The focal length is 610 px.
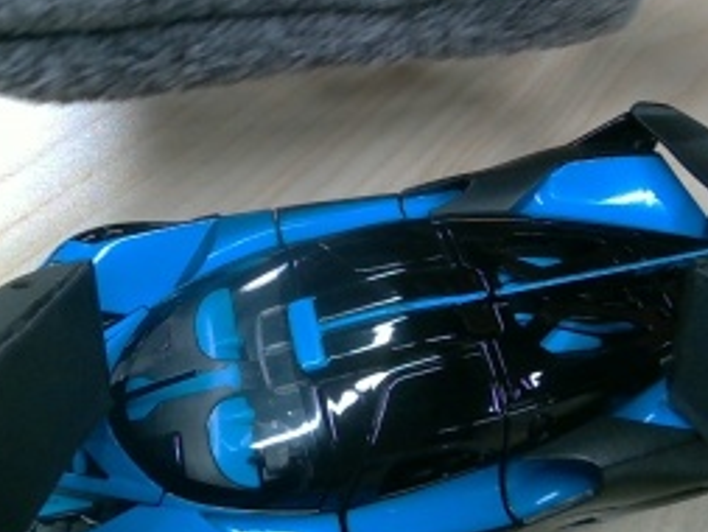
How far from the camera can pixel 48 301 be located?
7.1 centimetres

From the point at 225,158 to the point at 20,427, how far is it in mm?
98

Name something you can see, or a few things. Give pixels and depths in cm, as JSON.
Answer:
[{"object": "glossy blue-and-black toy car", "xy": [393, 373], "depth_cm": 9.0}]

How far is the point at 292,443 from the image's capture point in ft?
0.293

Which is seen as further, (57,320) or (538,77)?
(538,77)

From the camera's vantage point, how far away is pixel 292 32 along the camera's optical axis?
119mm

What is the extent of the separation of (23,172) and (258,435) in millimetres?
99

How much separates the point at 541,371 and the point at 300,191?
0.075 m

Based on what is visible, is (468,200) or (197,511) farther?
(468,200)

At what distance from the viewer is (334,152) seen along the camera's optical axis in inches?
6.08

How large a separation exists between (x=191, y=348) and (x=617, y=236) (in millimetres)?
77

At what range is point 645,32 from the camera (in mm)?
187

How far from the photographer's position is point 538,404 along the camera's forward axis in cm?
9.2

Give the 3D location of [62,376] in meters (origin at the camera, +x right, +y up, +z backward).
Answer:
(-0.035, -0.013, -0.072)

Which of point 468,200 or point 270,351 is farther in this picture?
point 468,200

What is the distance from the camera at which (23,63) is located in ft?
0.356

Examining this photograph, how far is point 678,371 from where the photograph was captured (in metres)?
0.093

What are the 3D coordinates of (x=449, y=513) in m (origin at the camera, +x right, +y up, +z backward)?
(0.014, -0.036, -0.089)
